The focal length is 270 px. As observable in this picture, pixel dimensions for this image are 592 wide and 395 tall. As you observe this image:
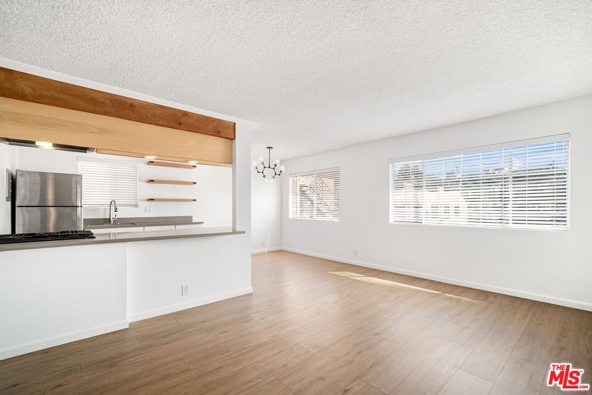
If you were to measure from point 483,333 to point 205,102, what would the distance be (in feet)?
13.6

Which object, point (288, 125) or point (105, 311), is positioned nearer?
point (105, 311)

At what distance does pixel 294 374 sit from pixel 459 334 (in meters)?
1.82

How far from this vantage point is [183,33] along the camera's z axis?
2.07 meters

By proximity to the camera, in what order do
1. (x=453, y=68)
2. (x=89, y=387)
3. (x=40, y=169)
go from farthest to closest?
1. (x=40, y=169)
2. (x=453, y=68)
3. (x=89, y=387)

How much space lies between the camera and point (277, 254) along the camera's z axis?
7203mm

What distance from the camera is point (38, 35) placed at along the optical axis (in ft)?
6.82

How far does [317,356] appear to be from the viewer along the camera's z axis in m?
2.34

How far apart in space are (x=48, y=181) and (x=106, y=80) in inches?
88.6

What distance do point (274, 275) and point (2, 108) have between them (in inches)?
164

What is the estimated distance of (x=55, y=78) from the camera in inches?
105

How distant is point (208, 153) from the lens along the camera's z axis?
3.83 metres

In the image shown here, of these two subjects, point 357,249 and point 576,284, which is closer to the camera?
point 576,284

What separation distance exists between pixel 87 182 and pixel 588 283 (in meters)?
7.60

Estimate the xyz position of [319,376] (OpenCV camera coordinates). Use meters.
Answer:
(0.18, 1.39, 2.08)

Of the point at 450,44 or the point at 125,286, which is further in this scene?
the point at 125,286

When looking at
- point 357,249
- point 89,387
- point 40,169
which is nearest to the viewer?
point 89,387

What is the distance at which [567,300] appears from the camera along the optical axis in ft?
11.3

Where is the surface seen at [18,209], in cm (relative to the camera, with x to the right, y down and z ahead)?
(-377, 17, 362)

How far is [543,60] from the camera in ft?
8.14

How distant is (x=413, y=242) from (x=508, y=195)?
1.66 meters

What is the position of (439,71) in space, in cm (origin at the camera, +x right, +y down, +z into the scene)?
(145, -127, 269)

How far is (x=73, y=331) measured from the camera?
2.61 m
